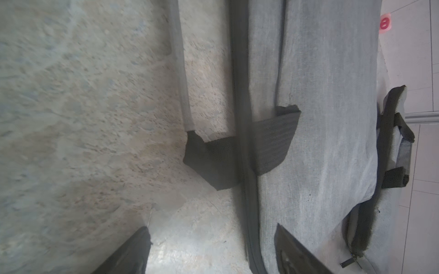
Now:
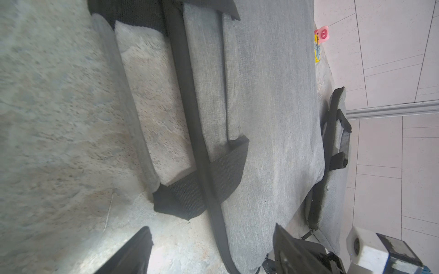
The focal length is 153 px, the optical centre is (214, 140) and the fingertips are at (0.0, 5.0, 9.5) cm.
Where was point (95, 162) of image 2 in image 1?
[136, 175]
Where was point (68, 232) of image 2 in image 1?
[108, 248]
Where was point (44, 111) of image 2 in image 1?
[90, 121]
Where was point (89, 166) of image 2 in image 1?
[130, 179]
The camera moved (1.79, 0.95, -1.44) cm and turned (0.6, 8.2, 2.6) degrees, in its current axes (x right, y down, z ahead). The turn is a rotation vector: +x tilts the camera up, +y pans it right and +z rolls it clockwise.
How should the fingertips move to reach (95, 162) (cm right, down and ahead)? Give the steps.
Match in image 1: (136, 175)
Lens distortion: small
With the camera's turn undone = (136, 175) rotated by (-0.6, -8.2, -2.6) degrees = (108, 184)
Parallax in y = 184 - 162 = 22 px
Pixels from centre = 184 - 140 = 44 px
Depth = (focal length · move down - pixels from centre · move ahead) / parallax = (153 · 0.95 - 44 · (-1.44)) / 22 = (145.35 - (-63.36)) / 22 = 208.71 / 22 = 9.5 cm
Right of the camera = (x - centre x) · depth / focal length = (95 - 214) · 9.5 / 153 = -7.4 cm
Down from the camera = (y - centre y) · depth / focal length = (162 - 140) · 9.5 / 153 = 1.4 cm
From the fingertips = (right, down, depth) - fingertips = (-7.4, 1.4, 9.5) - (0.0, 5.0, 9.5) = (-7.4, -3.6, 0.0) cm
Would the fingertips close on that exact spot? no
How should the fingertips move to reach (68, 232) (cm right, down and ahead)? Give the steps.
Match in image 1: (108, 248)
Lens distortion: small
With the camera's turn undone = (108, 248) rotated by (-0.6, -8.2, -2.6) degrees = (77, 269)
Parallax in y = 269 - 232 = 37 px
Pixels from centre = 269 - 140 = 129 px
Depth = (focal length · move down - pixels from centre · move ahead) / parallax = (153 · 0.95 - 129 · (-1.44)) / 37 = (145.35 - (-185.76)) / 37 = 331.11 / 37 = 8.9 cm
Right of the camera ≈ -8.6 cm
Down from the camera ≈ 5.0 cm
From the fingertips = (right, down, depth) - fingertips = (-8.6, 5.0, 8.9) - (0.0, 5.0, 9.5) = (-8.6, 0.0, -0.6) cm
Would the fingertips close on that exact spot? no
